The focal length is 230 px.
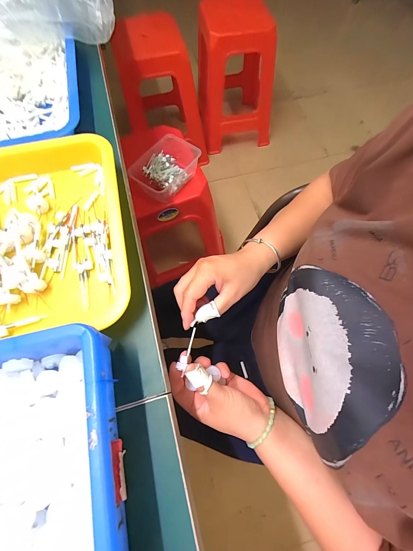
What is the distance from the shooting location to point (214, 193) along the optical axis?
3.914ft

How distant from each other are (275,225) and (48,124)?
0.37m

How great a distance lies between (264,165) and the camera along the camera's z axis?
4.106ft

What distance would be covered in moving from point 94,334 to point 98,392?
1.82 inches

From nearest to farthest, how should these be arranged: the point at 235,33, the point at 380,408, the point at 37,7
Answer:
the point at 380,408, the point at 37,7, the point at 235,33

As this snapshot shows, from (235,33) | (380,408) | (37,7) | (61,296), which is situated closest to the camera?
(380,408)

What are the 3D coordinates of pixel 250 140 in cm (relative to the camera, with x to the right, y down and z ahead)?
(24.2, -71.2, 129.2)

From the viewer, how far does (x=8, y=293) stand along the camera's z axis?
26.2cm

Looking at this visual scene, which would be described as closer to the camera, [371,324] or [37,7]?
[371,324]

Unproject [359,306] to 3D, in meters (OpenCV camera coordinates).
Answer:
(0.140, 0.029, 0.203)

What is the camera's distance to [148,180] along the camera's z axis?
62.4 centimetres

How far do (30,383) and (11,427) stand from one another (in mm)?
37

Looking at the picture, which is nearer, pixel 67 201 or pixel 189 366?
pixel 189 366

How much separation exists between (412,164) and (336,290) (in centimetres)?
11.8

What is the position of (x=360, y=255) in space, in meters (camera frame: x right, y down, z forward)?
(0.145, -0.018, 0.212)

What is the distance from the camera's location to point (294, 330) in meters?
0.28

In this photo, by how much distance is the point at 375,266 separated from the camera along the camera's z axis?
20.0cm

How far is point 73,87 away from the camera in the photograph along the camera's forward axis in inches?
14.51

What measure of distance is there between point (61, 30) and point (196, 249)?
2.491 feet

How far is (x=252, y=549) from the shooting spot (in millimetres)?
674

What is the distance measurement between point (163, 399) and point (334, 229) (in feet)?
0.80

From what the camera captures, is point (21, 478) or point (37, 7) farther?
point (37, 7)

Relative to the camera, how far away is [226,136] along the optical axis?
4.116 feet
